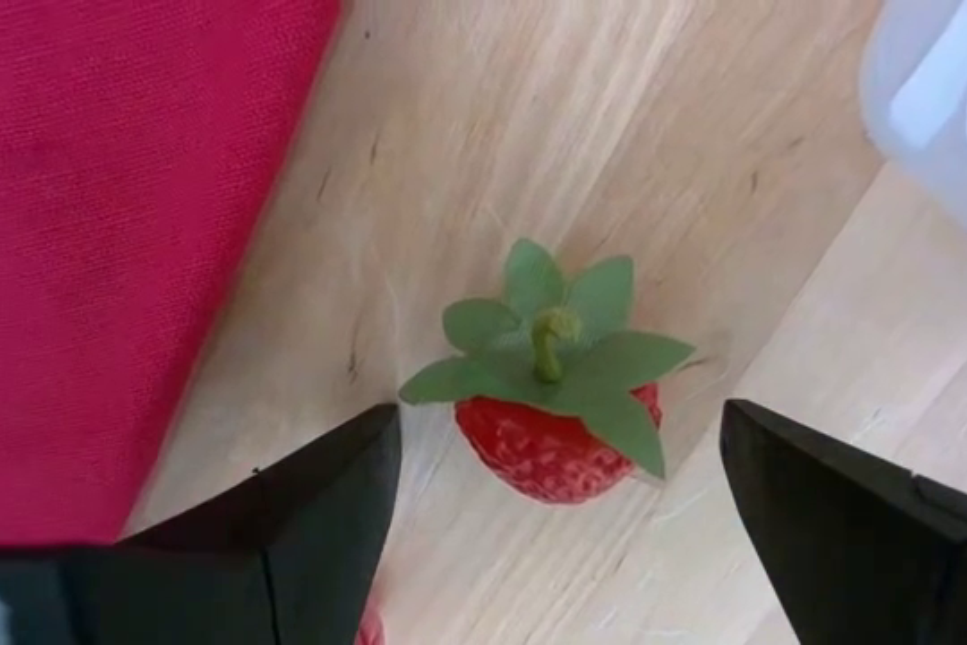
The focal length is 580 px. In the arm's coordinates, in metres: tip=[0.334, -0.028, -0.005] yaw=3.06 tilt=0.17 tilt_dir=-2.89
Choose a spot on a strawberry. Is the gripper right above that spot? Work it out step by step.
Strawberry: at (548, 421)
Where the gripper would land: (559, 423)
Offset right in the image ≈ -0.008 m
Offset up in the image ≈ 0.013 m
Image right, in the arm's axes = (cos(yaw), sin(yaw)) = (cos(3.06), sin(3.06)) = (-0.997, 0.082)
Image up, in the arm's axes = (-sin(yaw), cos(yaw)) = (-0.082, -0.997)
Move = offset right * image right + offset up * image up = -0.008 * (-0.997, 0.082) + 0.013 * (-0.082, -0.997) = (0.007, -0.014) m
New position = tip + move = (0.334, -0.028) + (0.007, -0.014) = (0.341, -0.042) m
Length of the move = sqrt(0.007^2 + (-0.014)^2) = 0.016 m
Lined up (within 0.02 m)? 0.016 < 0.02, so yes
